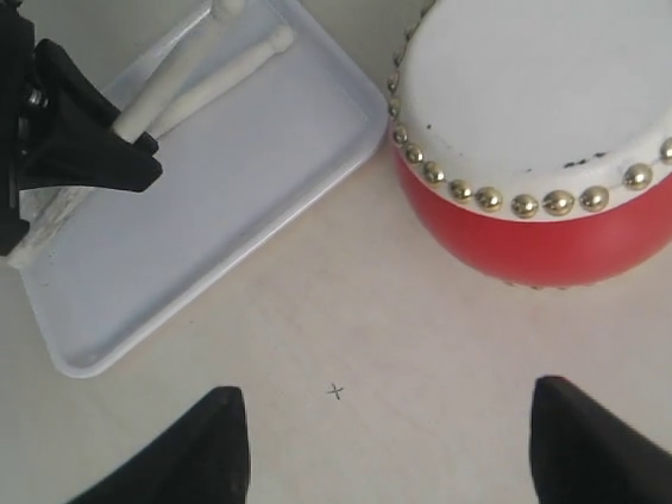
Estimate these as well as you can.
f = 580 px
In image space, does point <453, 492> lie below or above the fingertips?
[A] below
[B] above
A

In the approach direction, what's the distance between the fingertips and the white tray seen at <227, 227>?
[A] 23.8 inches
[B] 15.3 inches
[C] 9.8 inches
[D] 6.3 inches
C

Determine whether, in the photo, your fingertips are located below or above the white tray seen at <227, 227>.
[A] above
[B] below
B

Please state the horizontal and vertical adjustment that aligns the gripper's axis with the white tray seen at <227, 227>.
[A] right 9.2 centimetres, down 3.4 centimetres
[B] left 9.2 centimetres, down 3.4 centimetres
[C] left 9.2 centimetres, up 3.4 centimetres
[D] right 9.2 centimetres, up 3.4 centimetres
B

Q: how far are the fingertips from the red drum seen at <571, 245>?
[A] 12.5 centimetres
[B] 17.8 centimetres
A

